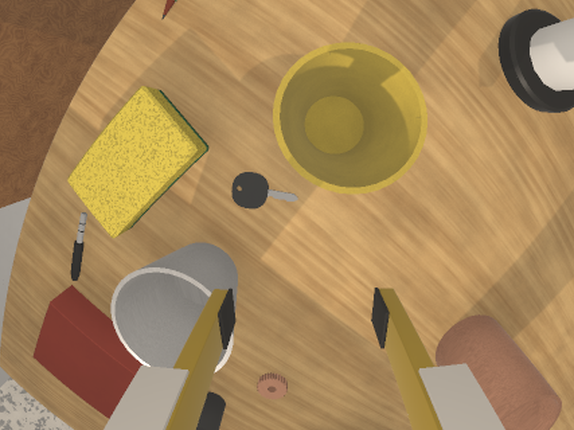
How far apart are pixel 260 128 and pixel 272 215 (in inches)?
2.60

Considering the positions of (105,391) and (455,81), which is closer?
(455,81)

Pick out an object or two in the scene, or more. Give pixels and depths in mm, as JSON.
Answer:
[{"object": "key", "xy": [256, 191], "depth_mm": 238}, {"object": "sponge", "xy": [136, 160], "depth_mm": 209}, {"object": "gear", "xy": [272, 386], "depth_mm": 275}, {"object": "cup", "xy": [171, 303], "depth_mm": 244}, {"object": "cylinder", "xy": [210, 419], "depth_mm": 258}, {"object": "plug", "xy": [78, 249], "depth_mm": 252}]

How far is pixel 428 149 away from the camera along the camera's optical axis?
0.738ft

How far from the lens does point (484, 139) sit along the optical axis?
219 millimetres

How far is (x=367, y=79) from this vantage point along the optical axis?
0.162 meters

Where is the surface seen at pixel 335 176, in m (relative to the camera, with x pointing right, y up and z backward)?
(0.024, 0.019, -0.158)

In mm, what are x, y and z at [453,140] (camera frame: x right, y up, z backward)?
(126, 60, -222)

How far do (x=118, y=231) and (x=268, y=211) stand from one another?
116 mm

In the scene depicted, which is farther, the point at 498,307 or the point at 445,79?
the point at 498,307

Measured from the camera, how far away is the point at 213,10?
20.9 centimetres

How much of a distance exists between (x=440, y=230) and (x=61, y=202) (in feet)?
1.098

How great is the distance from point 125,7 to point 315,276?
2.311ft

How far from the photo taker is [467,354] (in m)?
0.220

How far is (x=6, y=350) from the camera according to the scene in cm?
31.0

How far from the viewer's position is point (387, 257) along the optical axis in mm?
247

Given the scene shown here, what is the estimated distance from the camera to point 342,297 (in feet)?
0.845
